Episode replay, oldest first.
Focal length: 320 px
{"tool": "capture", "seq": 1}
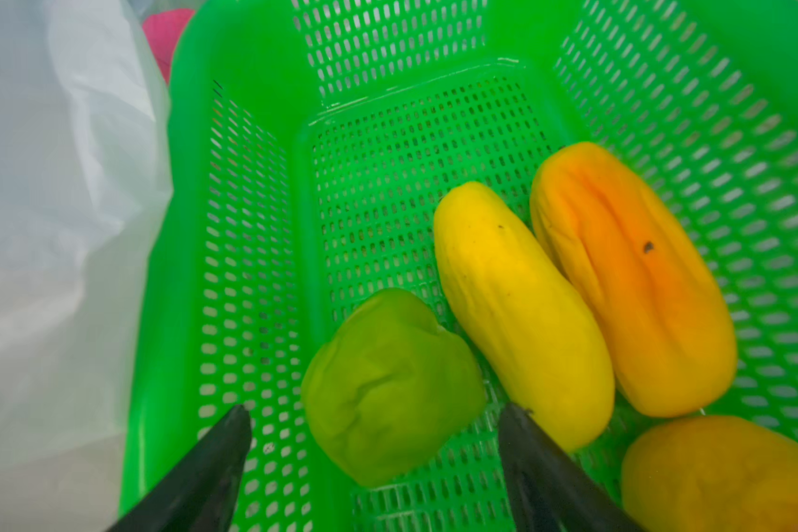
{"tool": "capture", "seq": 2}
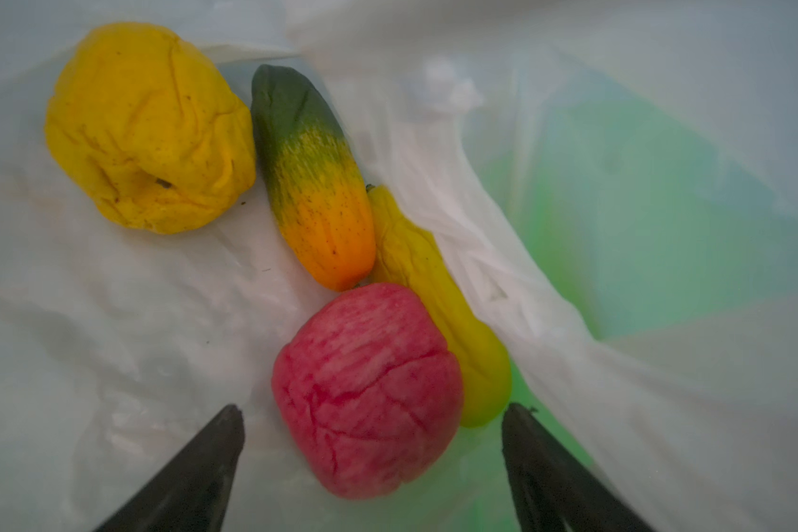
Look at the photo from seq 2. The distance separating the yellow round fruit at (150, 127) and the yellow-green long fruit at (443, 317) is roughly 130mm.
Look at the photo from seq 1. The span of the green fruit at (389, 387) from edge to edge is 68mm.
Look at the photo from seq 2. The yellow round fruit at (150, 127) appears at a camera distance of 108mm.
